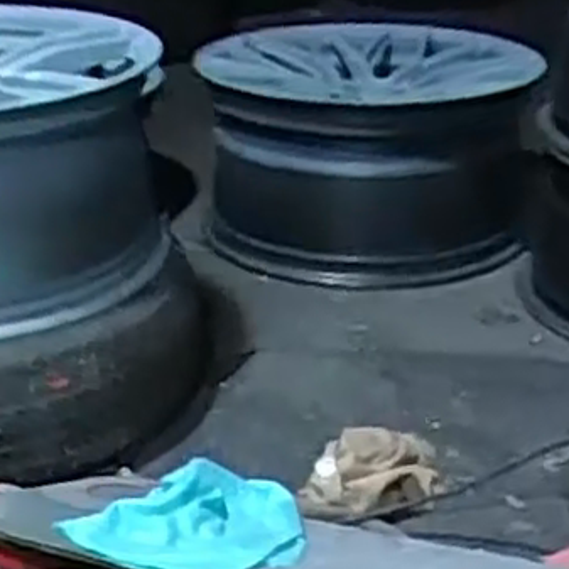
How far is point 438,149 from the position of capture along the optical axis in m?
1.608

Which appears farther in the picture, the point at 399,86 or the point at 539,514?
the point at 399,86

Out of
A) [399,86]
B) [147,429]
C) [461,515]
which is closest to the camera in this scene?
[461,515]

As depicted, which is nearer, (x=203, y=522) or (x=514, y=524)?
(x=203, y=522)

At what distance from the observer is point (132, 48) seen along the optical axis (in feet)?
4.538

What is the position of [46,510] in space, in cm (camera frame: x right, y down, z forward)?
(-22.4, 21.2, 108.3)

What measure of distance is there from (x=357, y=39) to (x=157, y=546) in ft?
3.715

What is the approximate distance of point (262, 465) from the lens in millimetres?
1268

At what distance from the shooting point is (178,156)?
237.0 centimetres

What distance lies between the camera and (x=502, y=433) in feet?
4.515

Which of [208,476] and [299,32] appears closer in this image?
[208,476]

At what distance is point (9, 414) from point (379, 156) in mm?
670

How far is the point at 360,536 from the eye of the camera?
3.554 feet

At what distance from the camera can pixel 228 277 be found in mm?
1743

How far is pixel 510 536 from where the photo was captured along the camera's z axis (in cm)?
117.6

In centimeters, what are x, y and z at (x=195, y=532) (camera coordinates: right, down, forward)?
(-8.1, 22.3, 103.4)

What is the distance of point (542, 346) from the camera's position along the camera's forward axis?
1522 mm

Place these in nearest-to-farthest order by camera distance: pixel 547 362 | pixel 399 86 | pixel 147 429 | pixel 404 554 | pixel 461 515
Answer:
pixel 404 554
pixel 461 515
pixel 147 429
pixel 547 362
pixel 399 86

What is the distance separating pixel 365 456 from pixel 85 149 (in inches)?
16.71

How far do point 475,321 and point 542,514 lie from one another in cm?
42.4

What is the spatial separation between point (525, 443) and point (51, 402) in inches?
21.54

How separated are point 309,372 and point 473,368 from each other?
208 mm

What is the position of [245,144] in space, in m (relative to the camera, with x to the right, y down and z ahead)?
(-0.056, -0.202, 1.703)
